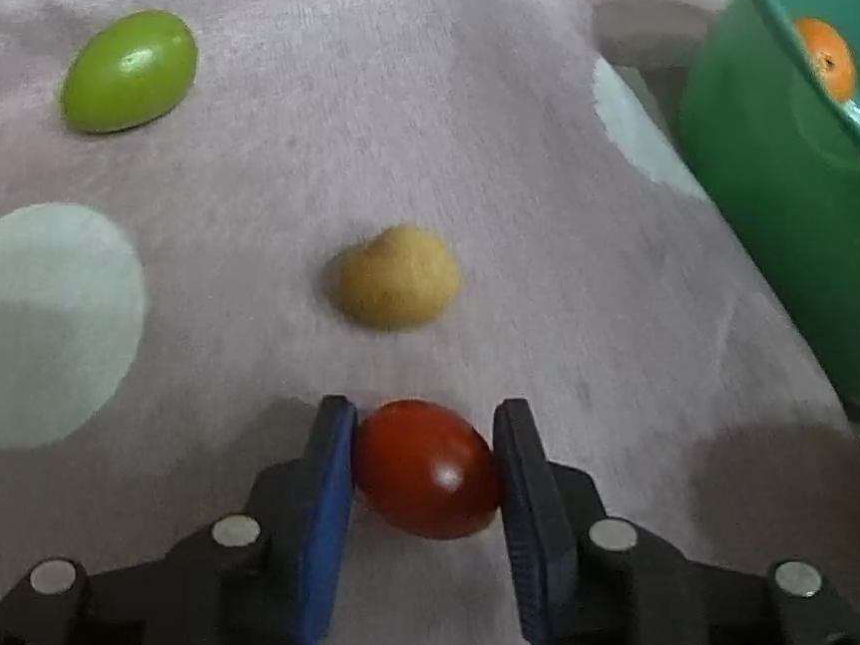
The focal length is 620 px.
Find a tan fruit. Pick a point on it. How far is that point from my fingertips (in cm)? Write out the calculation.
Where the fingertips would meet: at (429, 425), depth ~ 13.1 cm
Tan fruit: at (394, 277), depth ~ 14.0 cm
Ahead = object depth - fingertip depth = 14.0 - 13.1 = 0.9 cm
Right of the fingertips ~ -0.8 cm
Down from the fingertips ~ -3.2 cm
Total distance = sqrt(ahead**2 + right**2 + down**2) = sqrt(0.9**2 + (-0.8)**2 + (-3.2)**2) = 3.4 cm
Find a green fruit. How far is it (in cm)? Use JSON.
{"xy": [128, 71], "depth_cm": 15.6}
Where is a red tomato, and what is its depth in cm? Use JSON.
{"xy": [427, 482], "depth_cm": 10.6}
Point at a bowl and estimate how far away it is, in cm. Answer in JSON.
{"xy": [763, 129], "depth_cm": 13.6}
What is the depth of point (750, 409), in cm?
13.1
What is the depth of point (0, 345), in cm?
13.3
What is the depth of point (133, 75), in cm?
15.7
